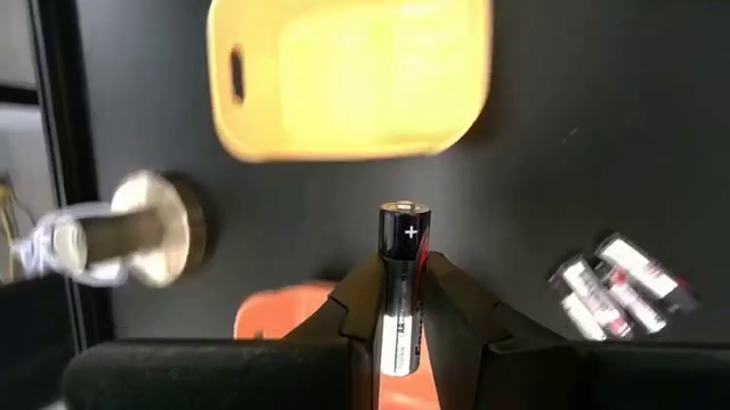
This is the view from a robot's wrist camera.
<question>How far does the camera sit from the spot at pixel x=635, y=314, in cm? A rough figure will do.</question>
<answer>Approximately 22 cm</answer>
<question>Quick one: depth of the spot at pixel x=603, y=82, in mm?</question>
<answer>Approximately 204 mm</answer>
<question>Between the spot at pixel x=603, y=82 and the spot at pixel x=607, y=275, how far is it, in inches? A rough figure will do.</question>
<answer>Approximately 4 in</answer>
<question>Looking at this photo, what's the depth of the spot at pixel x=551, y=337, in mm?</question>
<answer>Approximately 61 mm</answer>
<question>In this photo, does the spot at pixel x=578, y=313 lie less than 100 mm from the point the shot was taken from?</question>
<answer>No</answer>
